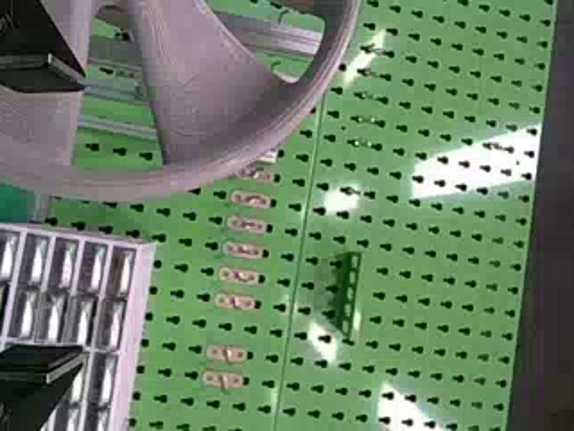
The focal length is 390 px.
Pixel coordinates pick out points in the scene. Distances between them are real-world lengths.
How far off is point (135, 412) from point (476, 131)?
89.8 centimetres

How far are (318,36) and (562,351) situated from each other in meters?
1.034

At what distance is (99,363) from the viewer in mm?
563

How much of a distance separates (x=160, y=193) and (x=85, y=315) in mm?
439

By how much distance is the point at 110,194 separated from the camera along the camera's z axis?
19.2 cm

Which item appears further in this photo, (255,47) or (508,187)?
(508,187)

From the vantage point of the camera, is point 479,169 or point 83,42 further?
point 479,169

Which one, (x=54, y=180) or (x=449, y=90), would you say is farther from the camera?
(x=449, y=90)

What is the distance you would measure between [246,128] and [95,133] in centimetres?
60.1

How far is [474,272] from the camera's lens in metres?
0.845

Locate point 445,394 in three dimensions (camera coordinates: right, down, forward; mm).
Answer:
(332, 375, 824)

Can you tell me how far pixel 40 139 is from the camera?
8.00 inches

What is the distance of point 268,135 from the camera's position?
0.714ft

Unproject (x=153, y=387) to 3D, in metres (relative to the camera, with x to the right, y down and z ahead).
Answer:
(-0.253, 0.324, 0.713)

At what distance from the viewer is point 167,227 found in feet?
2.399

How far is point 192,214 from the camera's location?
748 mm

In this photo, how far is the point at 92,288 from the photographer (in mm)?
558

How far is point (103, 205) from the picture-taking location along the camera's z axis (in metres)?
0.712

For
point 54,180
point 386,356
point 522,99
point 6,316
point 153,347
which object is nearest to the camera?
point 54,180

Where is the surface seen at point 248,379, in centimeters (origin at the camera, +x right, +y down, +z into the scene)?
(-7.6, 32.1, 74.9)

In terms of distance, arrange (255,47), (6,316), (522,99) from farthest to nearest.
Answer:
(522,99) → (6,316) → (255,47)

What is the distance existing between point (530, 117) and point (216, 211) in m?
0.721

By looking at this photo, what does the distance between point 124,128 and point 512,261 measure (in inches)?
33.31
